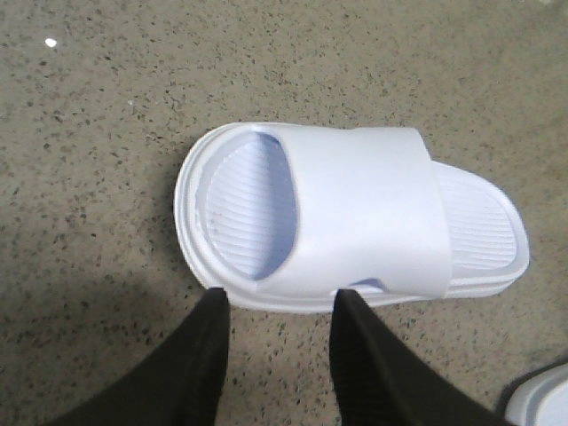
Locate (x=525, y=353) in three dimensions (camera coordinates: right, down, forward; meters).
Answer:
(0.162, 0.107, 0.298)

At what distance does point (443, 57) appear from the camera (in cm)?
38.8

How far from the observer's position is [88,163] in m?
0.197

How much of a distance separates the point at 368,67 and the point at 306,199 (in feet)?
0.574

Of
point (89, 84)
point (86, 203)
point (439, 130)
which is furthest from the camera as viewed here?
point (439, 130)

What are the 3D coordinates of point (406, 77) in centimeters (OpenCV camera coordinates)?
(9.7, -9.3, 34.8)

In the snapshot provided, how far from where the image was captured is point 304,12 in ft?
1.033

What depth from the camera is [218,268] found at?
17.6 cm

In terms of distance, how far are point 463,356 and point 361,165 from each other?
144 millimetres

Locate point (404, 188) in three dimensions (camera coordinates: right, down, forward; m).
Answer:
(0.059, -0.003, 0.215)

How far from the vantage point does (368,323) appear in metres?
0.096

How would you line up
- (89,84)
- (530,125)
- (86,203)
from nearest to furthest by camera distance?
1. (86,203)
2. (89,84)
3. (530,125)

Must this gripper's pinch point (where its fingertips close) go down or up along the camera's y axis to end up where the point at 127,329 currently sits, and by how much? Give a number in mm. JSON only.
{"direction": "down", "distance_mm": 22}

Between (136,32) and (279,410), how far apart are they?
203 millimetres

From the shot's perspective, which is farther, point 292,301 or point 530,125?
point 530,125

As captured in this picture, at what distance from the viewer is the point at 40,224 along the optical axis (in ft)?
0.584

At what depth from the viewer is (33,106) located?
0.194m

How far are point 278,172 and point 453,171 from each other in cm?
13.3

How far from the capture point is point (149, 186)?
0.207m

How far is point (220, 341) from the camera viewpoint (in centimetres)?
11.4

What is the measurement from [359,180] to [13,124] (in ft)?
0.503

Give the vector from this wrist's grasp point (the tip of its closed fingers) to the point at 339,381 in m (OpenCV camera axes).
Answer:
(0.015, 0.017, 0.003)

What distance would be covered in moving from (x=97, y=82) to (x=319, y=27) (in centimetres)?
16.9

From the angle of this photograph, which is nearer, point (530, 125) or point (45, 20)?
point (45, 20)

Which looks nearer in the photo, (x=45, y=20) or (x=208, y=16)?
(x=45, y=20)

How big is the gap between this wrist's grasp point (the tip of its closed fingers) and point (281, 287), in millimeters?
70

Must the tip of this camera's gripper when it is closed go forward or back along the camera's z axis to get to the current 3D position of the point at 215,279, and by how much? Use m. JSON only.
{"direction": "forward", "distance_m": 0.062}
